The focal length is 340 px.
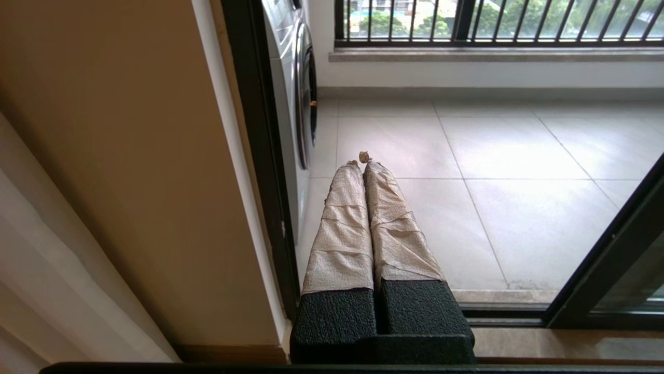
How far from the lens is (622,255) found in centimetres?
81.6

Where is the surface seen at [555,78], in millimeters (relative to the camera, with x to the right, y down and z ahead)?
(1345, -695, 2030)

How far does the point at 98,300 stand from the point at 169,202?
0.259 metres

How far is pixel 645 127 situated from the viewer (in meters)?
1.817

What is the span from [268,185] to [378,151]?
1129mm

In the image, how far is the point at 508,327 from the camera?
996 millimetres

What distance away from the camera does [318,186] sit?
5.100 ft

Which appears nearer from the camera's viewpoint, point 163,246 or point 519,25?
point 163,246

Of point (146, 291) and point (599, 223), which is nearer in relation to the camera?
point (146, 291)

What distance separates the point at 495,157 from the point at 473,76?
669 mm

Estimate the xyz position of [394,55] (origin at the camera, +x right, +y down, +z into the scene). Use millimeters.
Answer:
(364, -825, 2031)

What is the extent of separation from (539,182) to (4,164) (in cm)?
176.3

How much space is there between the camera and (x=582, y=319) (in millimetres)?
979

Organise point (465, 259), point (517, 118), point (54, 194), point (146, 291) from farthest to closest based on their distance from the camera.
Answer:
point (517, 118) → point (465, 259) → point (146, 291) → point (54, 194)

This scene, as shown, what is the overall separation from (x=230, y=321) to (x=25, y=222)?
0.475m

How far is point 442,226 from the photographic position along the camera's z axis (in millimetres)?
1355

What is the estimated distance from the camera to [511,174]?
5.180ft

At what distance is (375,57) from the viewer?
2055 millimetres

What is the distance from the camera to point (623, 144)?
1.714m

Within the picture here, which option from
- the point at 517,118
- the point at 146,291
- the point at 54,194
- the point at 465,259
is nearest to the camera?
the point at 54,194

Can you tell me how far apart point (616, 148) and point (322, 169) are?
148.9 centimetres

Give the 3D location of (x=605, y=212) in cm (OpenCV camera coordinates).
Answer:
(112.6, 8.3, 139.2)

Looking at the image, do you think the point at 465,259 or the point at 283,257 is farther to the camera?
the point at 465,259
